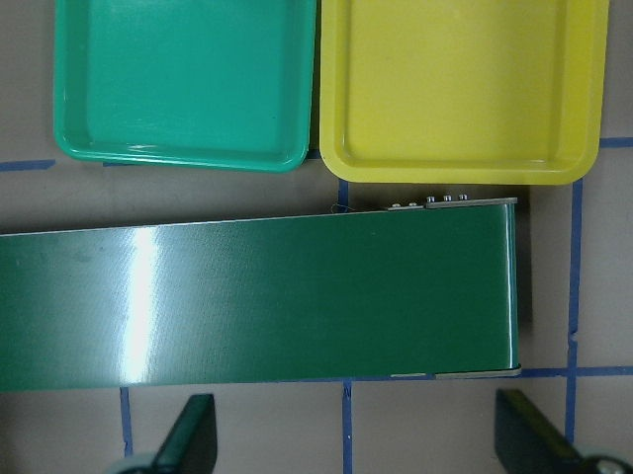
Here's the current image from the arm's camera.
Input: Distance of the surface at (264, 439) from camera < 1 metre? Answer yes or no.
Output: Yes
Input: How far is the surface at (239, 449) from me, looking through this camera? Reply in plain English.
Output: 0.505 metres from the camera.
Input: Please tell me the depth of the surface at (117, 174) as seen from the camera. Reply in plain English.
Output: About 0.480 metres.
